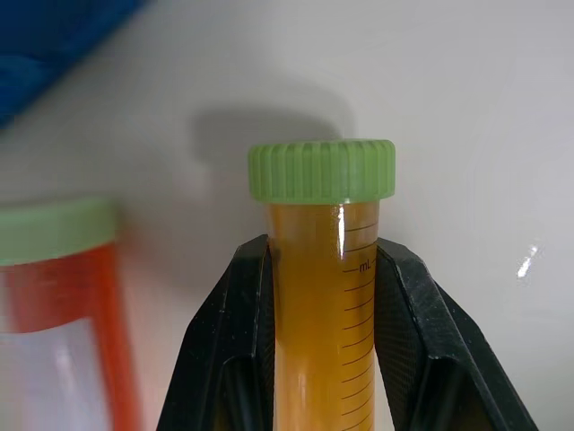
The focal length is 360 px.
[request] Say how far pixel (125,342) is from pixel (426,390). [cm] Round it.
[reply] Roughly 10 cm
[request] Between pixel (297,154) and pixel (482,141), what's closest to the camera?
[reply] Pixel (297,154)
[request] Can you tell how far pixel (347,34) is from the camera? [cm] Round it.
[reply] Roughly 10 cm
